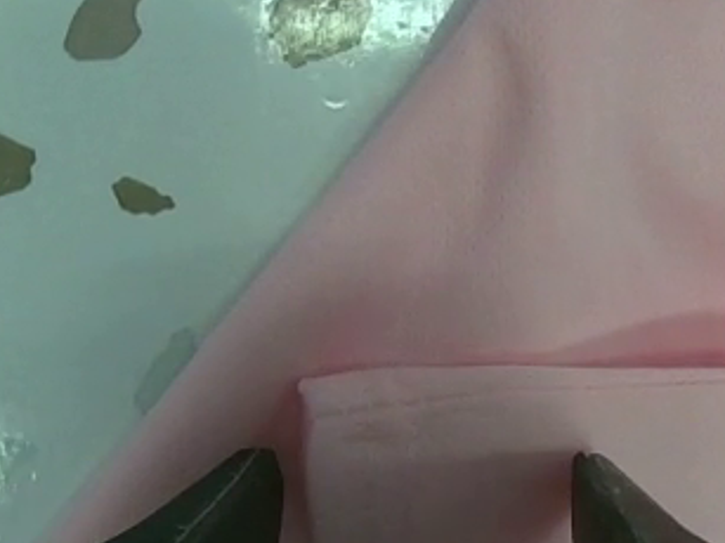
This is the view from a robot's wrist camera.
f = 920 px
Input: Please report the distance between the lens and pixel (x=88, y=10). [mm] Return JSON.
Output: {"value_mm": 138}
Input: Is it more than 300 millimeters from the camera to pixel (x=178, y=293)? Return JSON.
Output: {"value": false}
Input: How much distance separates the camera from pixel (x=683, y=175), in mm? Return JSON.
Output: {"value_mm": 154}
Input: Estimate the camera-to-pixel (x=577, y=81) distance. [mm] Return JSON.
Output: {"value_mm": 148}
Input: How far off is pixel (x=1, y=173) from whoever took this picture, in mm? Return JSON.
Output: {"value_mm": 140}
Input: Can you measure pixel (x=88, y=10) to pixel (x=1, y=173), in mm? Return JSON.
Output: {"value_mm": 27}
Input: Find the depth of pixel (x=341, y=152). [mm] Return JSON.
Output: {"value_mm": 148}
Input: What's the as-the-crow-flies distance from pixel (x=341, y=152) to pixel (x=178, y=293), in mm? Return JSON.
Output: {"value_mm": 34}
